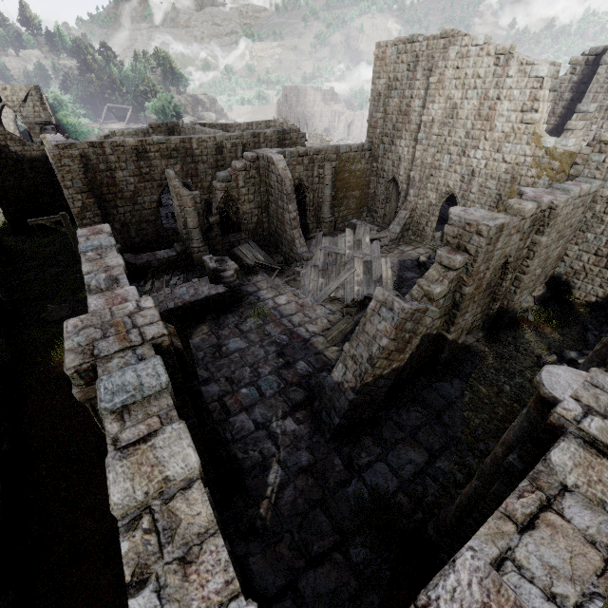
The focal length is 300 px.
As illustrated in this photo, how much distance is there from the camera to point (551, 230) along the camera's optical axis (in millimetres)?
11609

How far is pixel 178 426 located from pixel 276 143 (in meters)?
24.0

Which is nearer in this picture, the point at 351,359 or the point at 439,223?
the point at 351,359

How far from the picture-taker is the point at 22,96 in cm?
2720

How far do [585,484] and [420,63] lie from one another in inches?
923

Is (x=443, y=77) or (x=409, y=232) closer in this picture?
(x=443, y=77)

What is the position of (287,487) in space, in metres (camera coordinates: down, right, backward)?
(5.09, -0.46, -8.42)

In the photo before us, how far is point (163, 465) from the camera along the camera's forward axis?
290 cm

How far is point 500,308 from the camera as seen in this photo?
13711 millimetres

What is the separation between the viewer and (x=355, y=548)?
711cm

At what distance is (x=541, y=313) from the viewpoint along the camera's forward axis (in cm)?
1523

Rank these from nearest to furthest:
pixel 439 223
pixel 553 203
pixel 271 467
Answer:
pixel 271 467, pixel 553 203, pixel 439 223

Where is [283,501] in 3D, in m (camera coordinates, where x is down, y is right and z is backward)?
(5.29, -0.55, -8.16)

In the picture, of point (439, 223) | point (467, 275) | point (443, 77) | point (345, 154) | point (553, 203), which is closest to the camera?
point (467, 275)

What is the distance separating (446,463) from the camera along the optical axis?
9.09 m

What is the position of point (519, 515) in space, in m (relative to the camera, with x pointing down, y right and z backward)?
(1.86, 1.89, -2.67)

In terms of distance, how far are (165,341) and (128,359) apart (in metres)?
0.55

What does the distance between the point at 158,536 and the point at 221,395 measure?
8.81m

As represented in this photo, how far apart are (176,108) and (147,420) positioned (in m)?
93.6

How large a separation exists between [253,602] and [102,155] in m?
21.6

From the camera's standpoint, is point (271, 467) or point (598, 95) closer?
point (271, 467)

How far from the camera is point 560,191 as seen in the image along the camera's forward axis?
470 inches

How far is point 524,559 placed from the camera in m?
2.42
